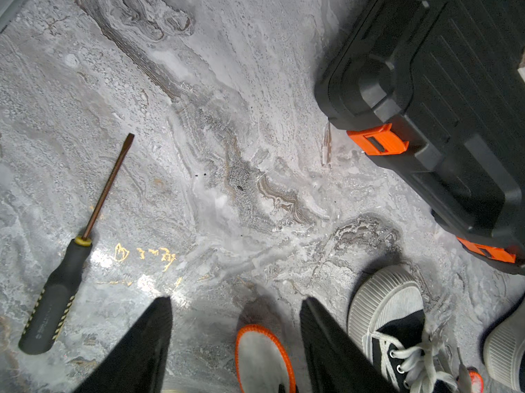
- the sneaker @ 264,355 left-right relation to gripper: Right
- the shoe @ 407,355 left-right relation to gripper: Right
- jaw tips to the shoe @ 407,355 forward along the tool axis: 3.6 inches
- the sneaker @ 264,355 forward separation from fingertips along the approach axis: 3.4 inches
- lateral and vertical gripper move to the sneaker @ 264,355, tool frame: Right by 1.2 inches; down by 7.5 inches
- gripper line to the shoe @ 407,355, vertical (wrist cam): Down by 7.9 inches
